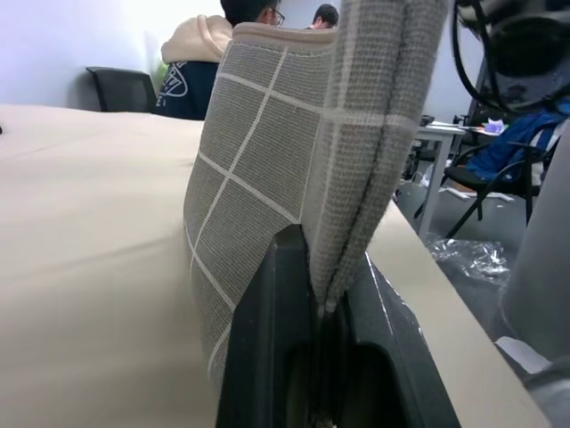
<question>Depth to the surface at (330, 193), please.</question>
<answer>6.3 centimetres</answer>
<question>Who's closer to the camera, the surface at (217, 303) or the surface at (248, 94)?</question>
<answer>the surface at (217, 303)</answer>
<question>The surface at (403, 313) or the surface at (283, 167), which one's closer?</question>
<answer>the surface at (403, 313)</answer>
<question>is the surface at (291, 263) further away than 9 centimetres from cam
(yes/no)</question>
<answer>no</answer>
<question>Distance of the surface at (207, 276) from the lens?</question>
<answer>13.7 centimetres</answer>
